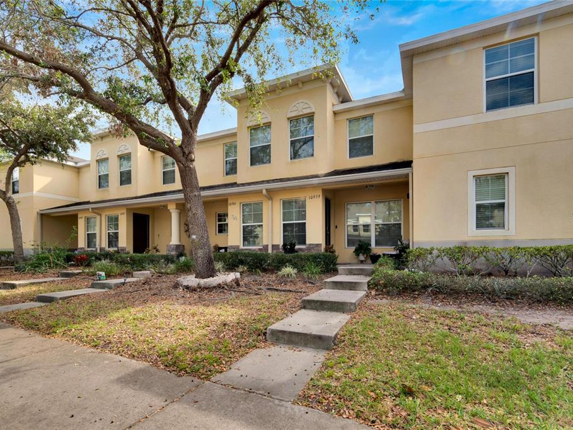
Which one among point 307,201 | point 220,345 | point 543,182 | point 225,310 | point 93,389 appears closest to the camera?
point 93,389

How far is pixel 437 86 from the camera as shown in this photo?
8.24 m

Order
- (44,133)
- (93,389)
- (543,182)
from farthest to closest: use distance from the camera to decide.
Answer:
(44,133)
(543,182)
(93,389)

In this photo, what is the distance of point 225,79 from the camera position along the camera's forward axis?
7397mm

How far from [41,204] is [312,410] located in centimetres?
2037

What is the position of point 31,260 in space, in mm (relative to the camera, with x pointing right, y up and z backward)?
(-11090, -1983, -12728)

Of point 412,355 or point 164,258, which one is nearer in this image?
point 412,355

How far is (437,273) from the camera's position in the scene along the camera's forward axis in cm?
715

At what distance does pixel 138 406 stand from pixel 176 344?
1.35 meters

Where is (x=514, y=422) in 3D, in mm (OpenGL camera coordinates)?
(1816, -1660, -2410)

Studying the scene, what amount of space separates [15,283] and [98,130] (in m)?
9.60

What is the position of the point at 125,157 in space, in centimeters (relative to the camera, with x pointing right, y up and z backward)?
(-874, 312, -1595)

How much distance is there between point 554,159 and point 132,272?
12875mm

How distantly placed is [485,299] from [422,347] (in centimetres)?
302

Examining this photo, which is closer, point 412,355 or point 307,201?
point 412,355

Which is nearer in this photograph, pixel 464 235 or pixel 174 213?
pixel 464 235

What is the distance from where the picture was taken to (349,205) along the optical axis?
36.1 feet

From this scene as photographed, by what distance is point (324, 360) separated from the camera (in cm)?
354

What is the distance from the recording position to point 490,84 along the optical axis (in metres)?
7.75

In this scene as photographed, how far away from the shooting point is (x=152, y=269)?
1075cm

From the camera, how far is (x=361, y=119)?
10923mm

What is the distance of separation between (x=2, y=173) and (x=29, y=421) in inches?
953

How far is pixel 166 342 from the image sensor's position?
13.6 ft
